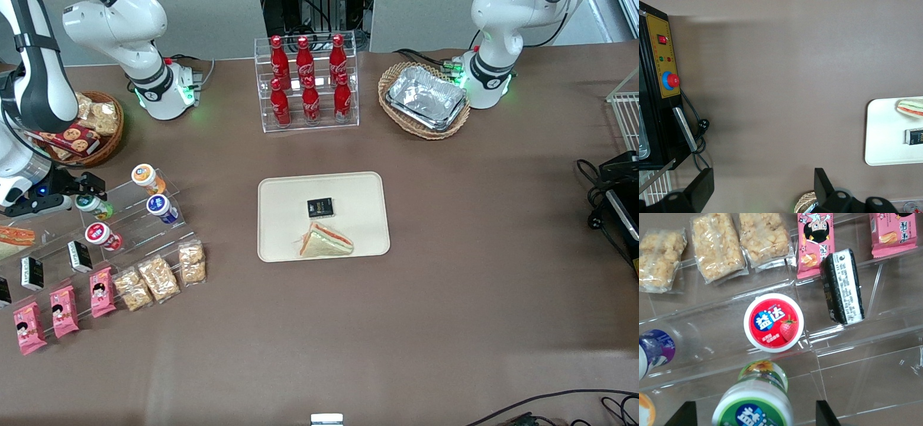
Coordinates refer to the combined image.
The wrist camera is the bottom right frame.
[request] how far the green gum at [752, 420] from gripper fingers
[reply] 1.0 inches
